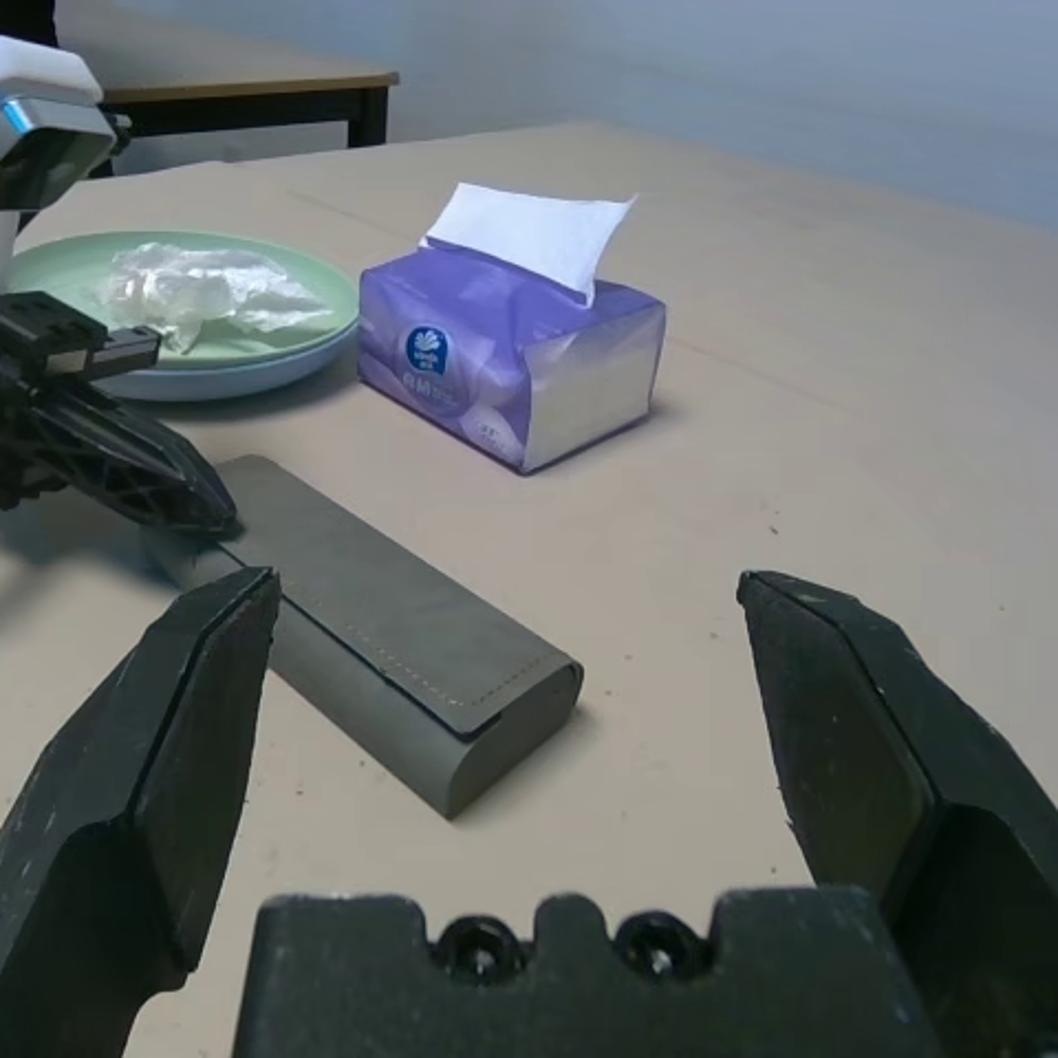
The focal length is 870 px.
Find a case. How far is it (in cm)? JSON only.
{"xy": [395, 640], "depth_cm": 24.7}
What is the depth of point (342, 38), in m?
2.08
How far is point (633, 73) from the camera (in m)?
1.59
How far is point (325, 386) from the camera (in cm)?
43.5
